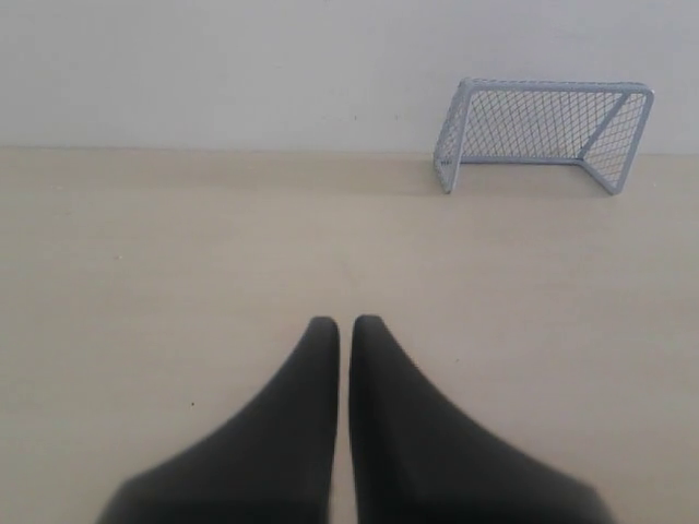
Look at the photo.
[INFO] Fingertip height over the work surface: 0.180 m.
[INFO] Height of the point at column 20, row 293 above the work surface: 0.000 m.
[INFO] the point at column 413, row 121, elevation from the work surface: 0.044 m.
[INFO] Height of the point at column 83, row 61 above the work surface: 0.106 m.
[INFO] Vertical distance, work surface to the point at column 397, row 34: 0.148 m.
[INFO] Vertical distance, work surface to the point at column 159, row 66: 0.103 m.
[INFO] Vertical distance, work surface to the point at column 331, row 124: 0.039 m.
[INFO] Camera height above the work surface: 0.269 m.
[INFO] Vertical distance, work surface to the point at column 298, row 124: 0.038 m.
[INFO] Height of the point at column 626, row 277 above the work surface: 0.000 m.
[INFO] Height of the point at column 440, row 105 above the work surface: 0.066 m.
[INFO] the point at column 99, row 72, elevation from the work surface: 0.095 m.
